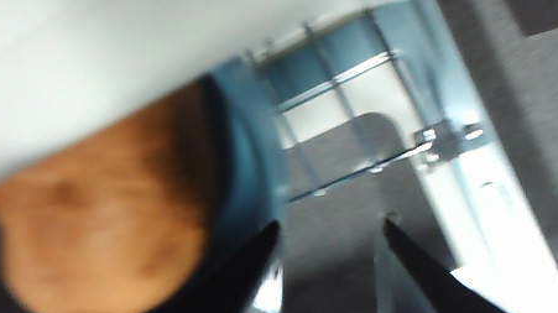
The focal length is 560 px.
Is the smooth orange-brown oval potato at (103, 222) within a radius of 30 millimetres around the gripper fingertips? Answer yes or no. no
